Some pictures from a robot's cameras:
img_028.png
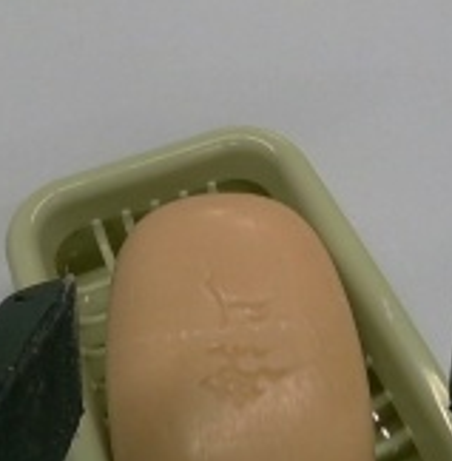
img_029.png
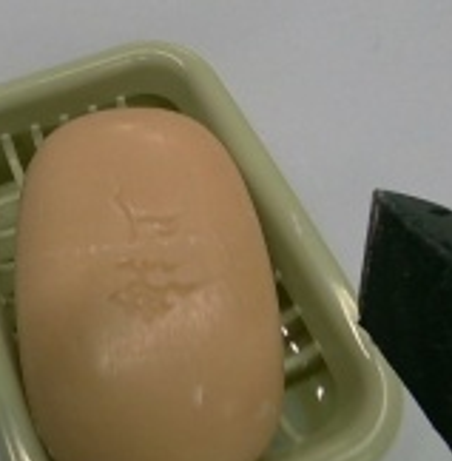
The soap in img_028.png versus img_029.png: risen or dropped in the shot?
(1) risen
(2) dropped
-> 2
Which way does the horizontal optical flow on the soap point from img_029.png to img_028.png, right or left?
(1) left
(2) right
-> 2
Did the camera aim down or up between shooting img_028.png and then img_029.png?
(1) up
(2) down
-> 2
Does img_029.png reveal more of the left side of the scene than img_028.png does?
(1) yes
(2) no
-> 2
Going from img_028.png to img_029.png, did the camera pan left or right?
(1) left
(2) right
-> 2
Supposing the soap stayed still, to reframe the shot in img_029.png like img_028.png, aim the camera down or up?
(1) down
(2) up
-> 2
